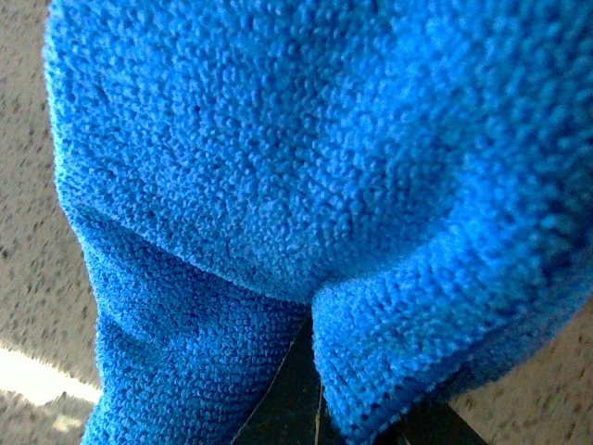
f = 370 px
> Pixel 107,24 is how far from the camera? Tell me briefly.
Maybe 2.1in.
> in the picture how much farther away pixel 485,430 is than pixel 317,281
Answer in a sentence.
The gap is 1.8in.
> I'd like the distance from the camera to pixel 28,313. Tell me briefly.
About 5.3in.
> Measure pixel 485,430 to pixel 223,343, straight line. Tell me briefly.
About 3.4in.
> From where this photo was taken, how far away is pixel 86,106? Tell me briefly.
Roughly 2.2in.
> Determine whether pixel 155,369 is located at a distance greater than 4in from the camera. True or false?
false
